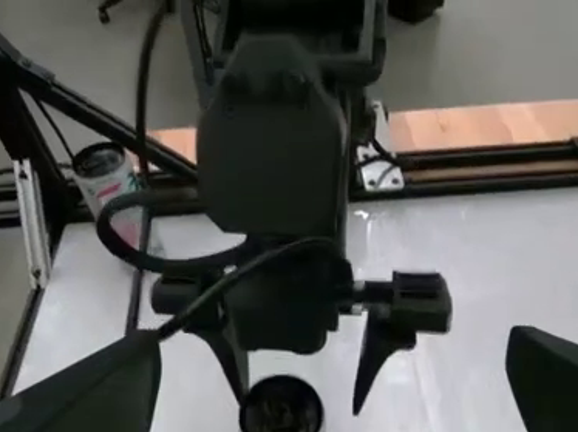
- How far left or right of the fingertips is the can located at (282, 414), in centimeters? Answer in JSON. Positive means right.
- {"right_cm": -1.2}
